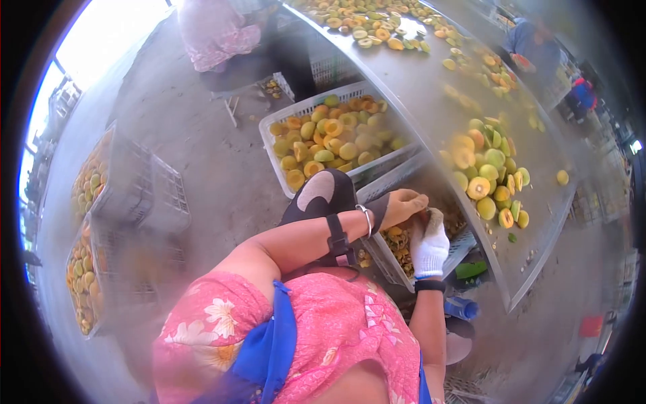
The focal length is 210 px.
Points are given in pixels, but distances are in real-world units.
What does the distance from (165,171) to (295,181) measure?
690 mm

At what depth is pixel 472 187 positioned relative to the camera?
44.5cm

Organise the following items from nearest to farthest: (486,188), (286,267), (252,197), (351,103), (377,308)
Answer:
(377,308) < (286,267) < (486,188) < (351,103) < (252,197)

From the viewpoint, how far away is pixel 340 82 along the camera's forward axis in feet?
3.432

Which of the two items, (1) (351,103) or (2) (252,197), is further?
(2) (252,197)

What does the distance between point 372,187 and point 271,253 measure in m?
0.400

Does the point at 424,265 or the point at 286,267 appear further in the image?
the point at 424,265

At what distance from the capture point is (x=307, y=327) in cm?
19.0

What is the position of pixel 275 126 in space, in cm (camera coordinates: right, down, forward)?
(-22.0, -28.1, 72.7)

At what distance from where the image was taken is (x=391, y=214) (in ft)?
1.216

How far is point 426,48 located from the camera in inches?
25.09

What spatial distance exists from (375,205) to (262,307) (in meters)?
0.269

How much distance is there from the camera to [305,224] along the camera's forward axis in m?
0.352

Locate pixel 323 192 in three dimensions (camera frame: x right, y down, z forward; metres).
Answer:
(-0.021, -0.019, 0.452)

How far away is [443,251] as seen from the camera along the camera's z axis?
380 millimetres

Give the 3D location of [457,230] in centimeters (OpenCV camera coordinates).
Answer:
(53.3, 12.7, 76.5)

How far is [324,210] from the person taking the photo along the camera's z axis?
0.447 metres

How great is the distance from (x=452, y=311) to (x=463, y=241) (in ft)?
1.011

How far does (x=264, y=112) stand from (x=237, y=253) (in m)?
0.919

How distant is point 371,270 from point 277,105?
0.955m

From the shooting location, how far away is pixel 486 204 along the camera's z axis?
431 millimetres

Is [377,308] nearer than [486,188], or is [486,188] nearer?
[377,308]

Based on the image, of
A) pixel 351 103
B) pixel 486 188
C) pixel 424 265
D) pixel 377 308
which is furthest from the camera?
pixel 351 103
